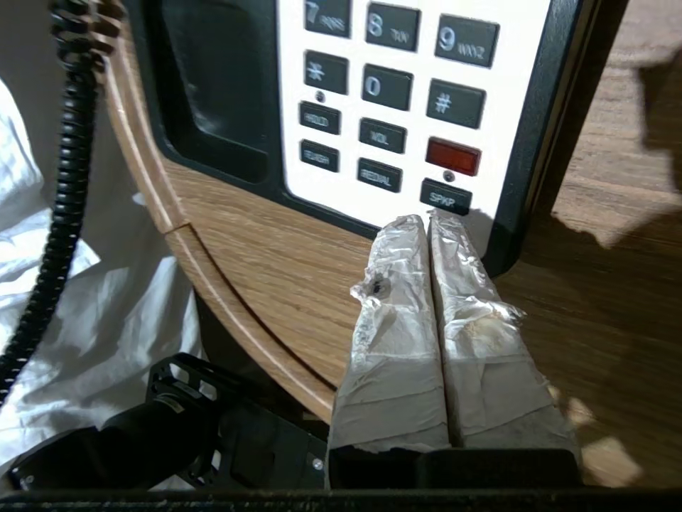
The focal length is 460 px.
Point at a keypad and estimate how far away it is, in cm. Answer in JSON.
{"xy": [391, 30], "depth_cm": 10.6}
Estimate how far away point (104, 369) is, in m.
0.618
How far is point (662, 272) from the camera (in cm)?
13.0
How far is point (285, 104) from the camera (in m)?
0.132
